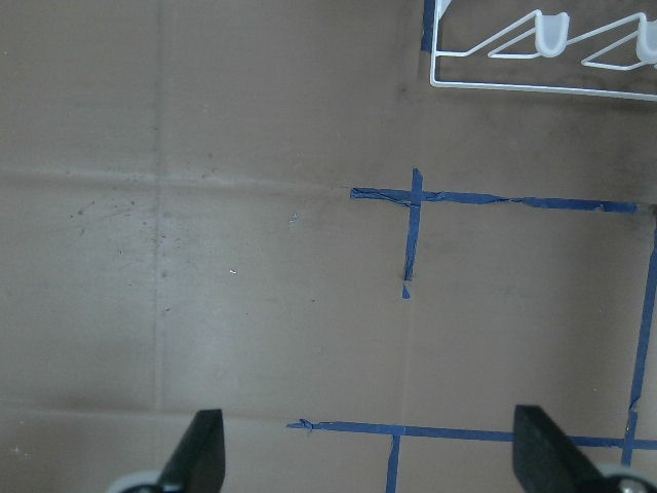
[INFO] estimated depth of pixel (100,153): 46.5 centimeters.
[INFO] pixel (605,45) z distance from camera: 44.5 centimeters.
[INFO] camera depth of pixel (244,287): 47.9 centimeters.
[INFO] pixel (460,143) range from camera: 45.9 centimeters.
[INFO] range to pixel (582,181): 46.1 centimeters.
[INFO] pixel (539,366) camera range: 48.3 centimeters.
